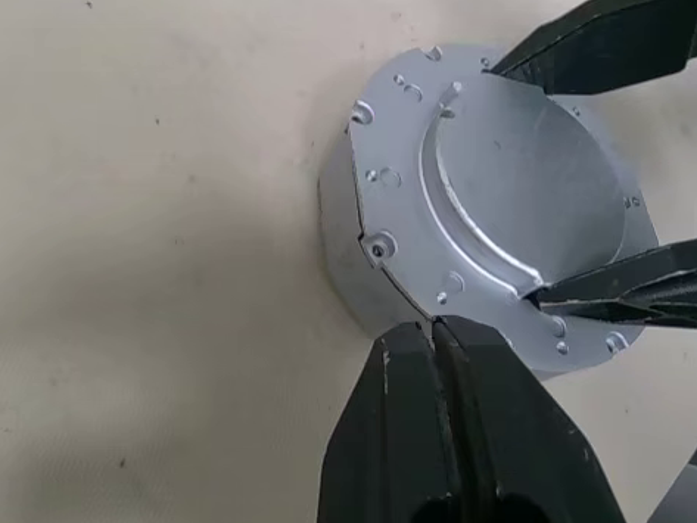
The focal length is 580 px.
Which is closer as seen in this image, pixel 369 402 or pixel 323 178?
pixel 369 402

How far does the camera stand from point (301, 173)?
16.0 cm

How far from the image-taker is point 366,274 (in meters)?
0.134

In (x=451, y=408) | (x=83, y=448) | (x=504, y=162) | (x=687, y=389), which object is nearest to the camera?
(x=451, y=408)

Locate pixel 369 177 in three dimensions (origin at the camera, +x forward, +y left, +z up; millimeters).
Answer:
(137, -5, 20)

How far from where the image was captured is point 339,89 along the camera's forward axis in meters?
0.178

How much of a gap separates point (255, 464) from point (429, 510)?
0.247 ft

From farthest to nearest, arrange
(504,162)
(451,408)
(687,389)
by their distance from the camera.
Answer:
(687,389) → (504,162) → (451,408)

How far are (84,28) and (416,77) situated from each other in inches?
3.41

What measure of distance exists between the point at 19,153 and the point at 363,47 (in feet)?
0.351

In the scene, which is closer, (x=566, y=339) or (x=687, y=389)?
(x=566, y=339)

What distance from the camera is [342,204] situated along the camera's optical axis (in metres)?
0.142

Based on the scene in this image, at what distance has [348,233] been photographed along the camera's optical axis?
0.138 metres

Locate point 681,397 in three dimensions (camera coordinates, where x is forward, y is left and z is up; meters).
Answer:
(0.184, -0.109, -0.044)

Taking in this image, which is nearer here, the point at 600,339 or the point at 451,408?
the point at 451,408

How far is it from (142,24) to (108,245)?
0.216 ft

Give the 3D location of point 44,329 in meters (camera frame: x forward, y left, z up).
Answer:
(0.121, 0.063, -0.014)

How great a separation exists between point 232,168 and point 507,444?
0.110 meters

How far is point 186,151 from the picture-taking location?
149mm

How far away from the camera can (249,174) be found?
15.4 cm

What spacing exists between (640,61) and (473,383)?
0.122m

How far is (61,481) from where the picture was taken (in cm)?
11.2

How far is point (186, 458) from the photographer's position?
4.79 inches
